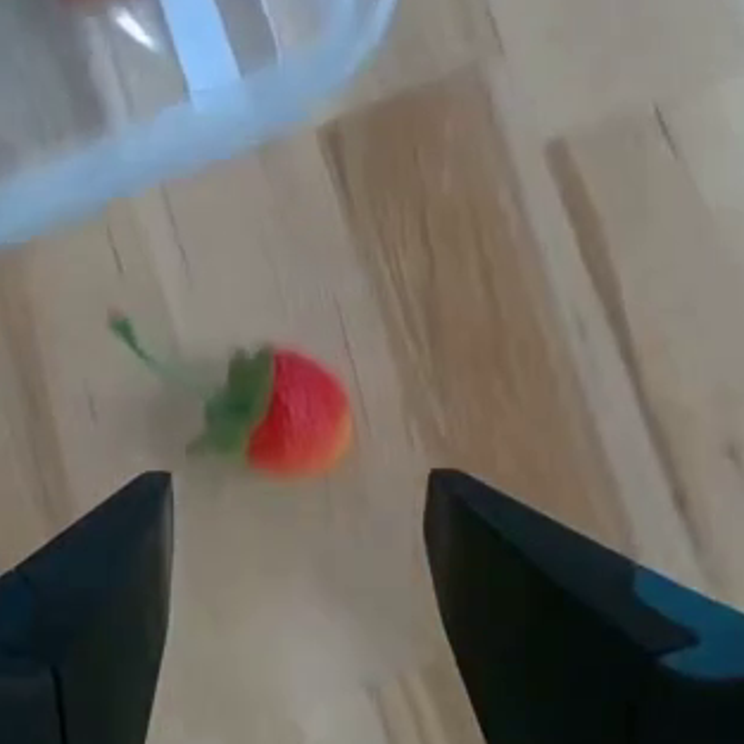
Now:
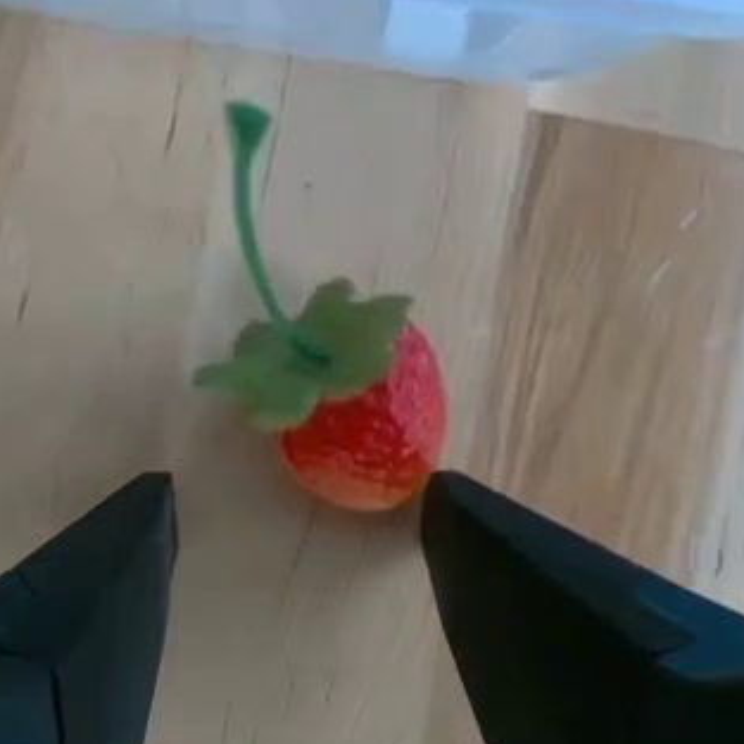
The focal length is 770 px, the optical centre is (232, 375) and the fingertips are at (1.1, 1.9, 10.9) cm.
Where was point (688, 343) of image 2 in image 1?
[489, 206]
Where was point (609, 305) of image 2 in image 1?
[426, 211]
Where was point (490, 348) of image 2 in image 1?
[367, 280]
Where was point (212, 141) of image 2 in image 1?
[144, 255]
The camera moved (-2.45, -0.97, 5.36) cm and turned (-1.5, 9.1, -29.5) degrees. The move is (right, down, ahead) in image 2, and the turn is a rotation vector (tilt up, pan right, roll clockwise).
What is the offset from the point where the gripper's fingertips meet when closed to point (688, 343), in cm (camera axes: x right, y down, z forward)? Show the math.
Match in image 1: (489, 206)
Lens distortion: small
Corrected for the turn = (489, 206) rotated by (1.5, -9.1, 29.5) degrees = (416, 306)
Disparity in x = 416 - 688 = -272 px
Pixels from centre = 416 - 232 = 184 px
Depth = (focal length × move right - pixels from centre × move ahead) / disparity = (770 × (-2.45) - 184 × 5.36) / (-272) = (-1886.5 - 986.24) / (-272) = -2872.74 / (-272) = 10.6 cm
Right of the camera = (x - centre x) × depth / focal length = (688 - 232) × 10.6 / 770 = 6.3 cm
Down from the camera = (y - centre y) × depth / focal length = (343 - 375) × 10.6 / 770 = -0.4 cm
From the fingertips = (right, down, depth) - fingertips = (6.3, -0.4, 10.6) - (1.1, 1.9, 10.9) = (5.2, -2.3, -0.3) cm
Between the fingers? no
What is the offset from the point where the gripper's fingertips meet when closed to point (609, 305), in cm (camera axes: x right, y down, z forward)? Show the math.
Match in image 1: (426, 211)
Lens distortion: small
Corrected for the turn = (426, 211) rotated by (1.5, -9.1, 29.5) degrees = (364, 280)
Disparity in x = 364 - 609 = -245 px
Pixels from centre = 364 - 232 = 132 px
Depth = (focal length × move right - pixels from centre × move ahead) / disparity = (770 × (-2.45) - 132 × 5.36) / (-245) = (-1886.5 - 707.52) / (-245) = -2594.02 / (-245) = 10.6 cm
Right of the camera = (x - centre x) × depth / focal length = (609 - 232) × 10.6 / 770 = 5.2 cm
Down from the camera = (y - centre y) × depth / focal length = (305 - 375) × 10.6 / 770 = -1.0 cm
From the fingertips = (right, down, depth) - fingertips = (5.2, -1.0, 10.6) - (1.1, 1.9, 10.9) = (4.1, -2.9, -0.3) cm
Between the fingers? no
